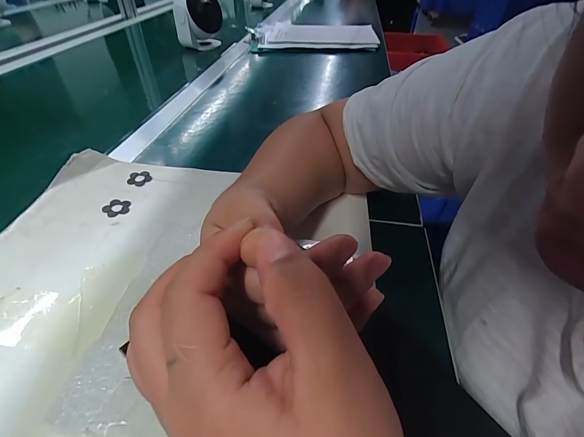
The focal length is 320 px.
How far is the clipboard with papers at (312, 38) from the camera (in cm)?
86.5
